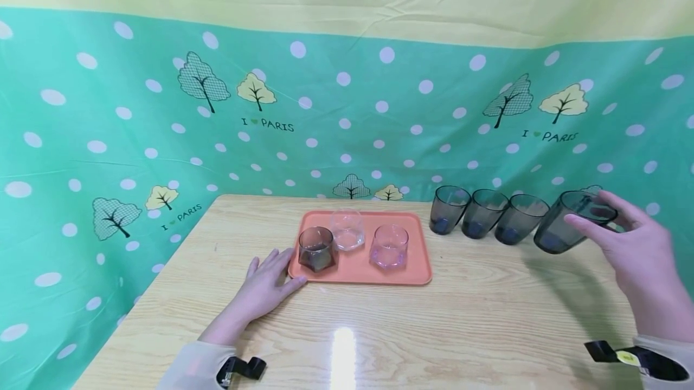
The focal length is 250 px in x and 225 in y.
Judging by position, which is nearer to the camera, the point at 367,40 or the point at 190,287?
the point at 367,40

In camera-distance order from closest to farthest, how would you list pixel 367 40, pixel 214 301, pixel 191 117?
pixel 367 40
pixel 214 301
pixel 191 117

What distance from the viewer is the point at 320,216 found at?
2.137 ft

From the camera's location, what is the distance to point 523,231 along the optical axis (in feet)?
1.859

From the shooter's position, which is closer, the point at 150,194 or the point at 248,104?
the point at 248,104

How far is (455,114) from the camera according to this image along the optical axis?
1.697 feet

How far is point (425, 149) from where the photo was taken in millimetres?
594

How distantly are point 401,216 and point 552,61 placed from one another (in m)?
0.457

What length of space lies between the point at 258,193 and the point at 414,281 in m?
0.499

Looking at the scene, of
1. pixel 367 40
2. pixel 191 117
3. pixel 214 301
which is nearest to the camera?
pixel 367 40

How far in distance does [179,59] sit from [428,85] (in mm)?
472

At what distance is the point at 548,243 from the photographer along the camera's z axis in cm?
46.6

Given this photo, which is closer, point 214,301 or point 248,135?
point 214,301

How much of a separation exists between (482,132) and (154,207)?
0.798m

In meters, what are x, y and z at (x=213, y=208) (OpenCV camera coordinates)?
(-0.388, 0.043, 0.712)

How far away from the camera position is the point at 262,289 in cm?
44.4

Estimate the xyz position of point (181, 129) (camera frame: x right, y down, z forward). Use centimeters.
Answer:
(-39.5, -16.9, 58.9)

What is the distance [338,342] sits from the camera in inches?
17.05

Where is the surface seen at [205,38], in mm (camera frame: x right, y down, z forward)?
(-253, -302, 438)

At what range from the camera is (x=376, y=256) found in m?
0.556

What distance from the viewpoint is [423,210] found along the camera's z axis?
0.689 m

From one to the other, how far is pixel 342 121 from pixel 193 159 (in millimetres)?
409

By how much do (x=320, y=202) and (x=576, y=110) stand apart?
1.998 feet
